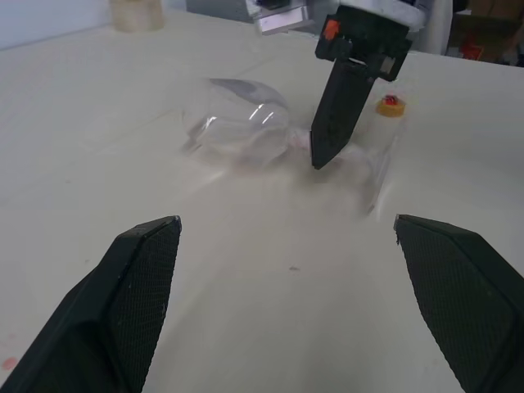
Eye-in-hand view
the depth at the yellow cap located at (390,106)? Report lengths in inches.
~14.0 inches
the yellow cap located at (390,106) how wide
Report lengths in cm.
~3.1 centimeters
